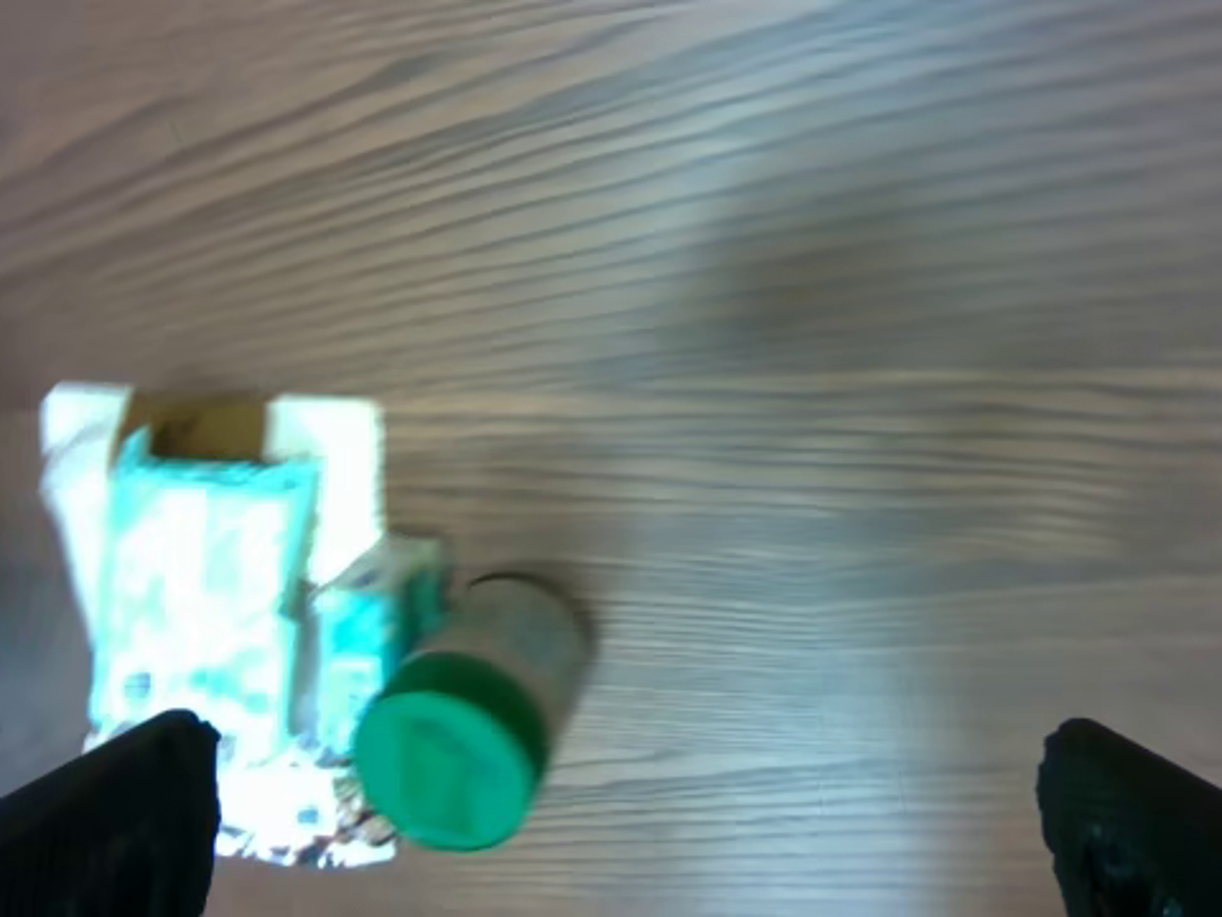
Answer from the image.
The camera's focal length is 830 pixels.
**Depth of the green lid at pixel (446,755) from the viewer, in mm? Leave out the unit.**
271

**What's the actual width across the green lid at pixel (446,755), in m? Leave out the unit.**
0.061

